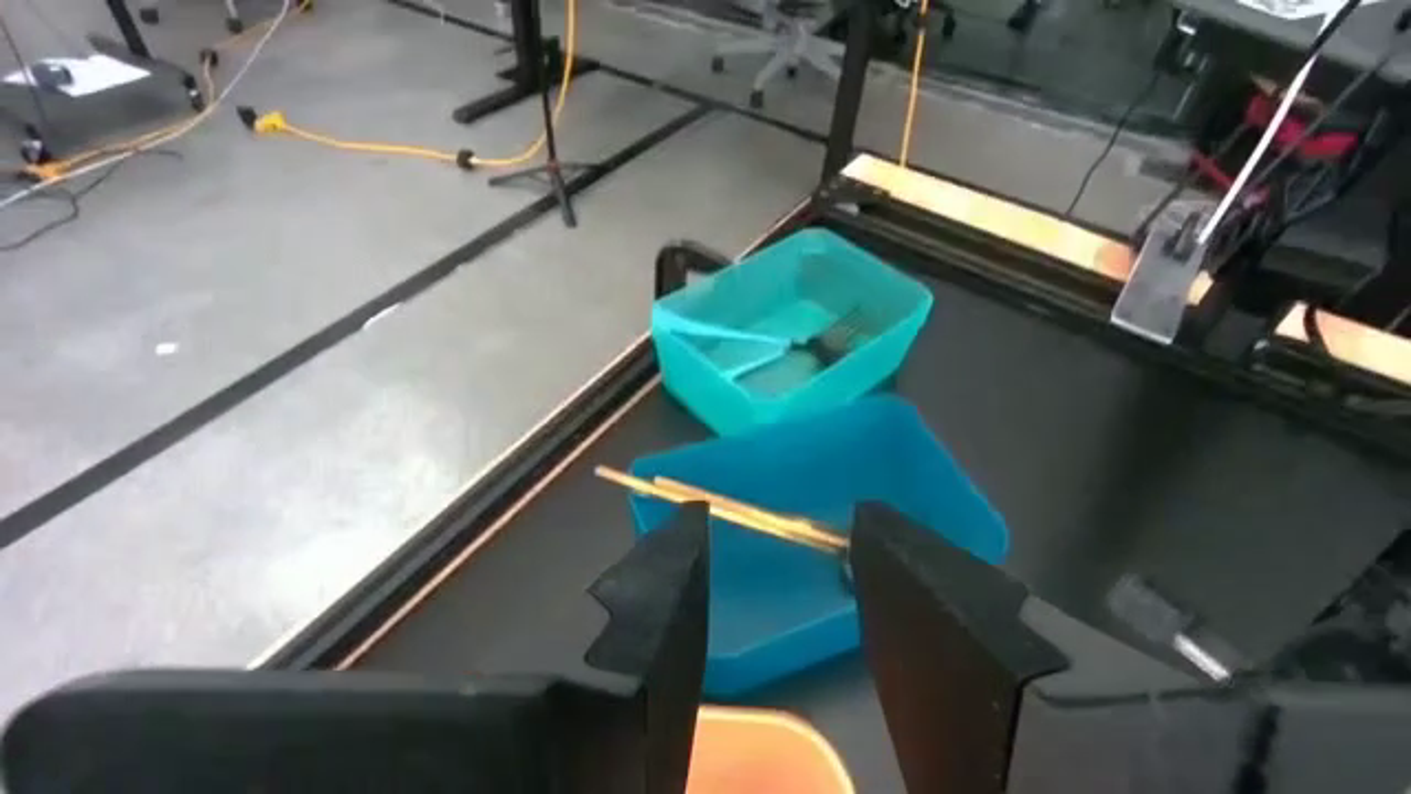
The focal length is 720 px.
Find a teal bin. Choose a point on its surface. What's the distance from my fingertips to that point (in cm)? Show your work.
Where the fingertips would meet: pixel (778, 529), depth ~ 11.0 cm
Teal bin: pixel (810, 294), depth ~ 60.6 cm
Ahead = object depth - fingertip depth = 60.6 - 11.0 = 49.6 cm
Right of the fingertips ~ 7.3 cm
Down from the fingertips ~ -11.2 cm
Straight-line distance = sqrt(ahead**2 + right**2 + down**2) = sqrt(49.6**2 + 7.3**2 + (-11.2)**2) = 51.4 cm
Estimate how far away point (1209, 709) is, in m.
0.040
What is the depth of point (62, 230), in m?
2.035
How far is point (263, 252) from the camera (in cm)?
200.5
